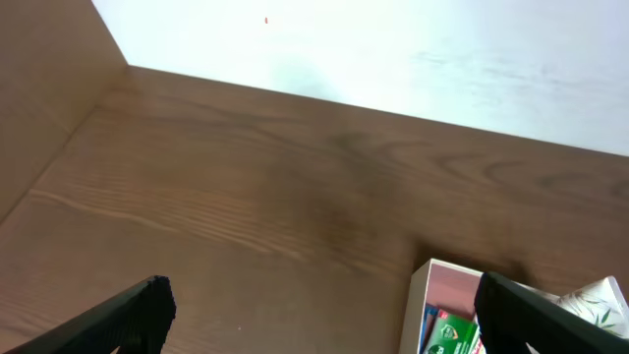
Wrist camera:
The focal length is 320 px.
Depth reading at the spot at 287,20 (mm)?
approximately 559 millimeters
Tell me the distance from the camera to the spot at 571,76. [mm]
approximately 530 millimeters
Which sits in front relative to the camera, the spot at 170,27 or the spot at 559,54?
the spot at 559,54
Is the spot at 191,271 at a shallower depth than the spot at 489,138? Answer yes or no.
yes
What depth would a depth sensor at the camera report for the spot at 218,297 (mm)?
approximately 481 millimeters
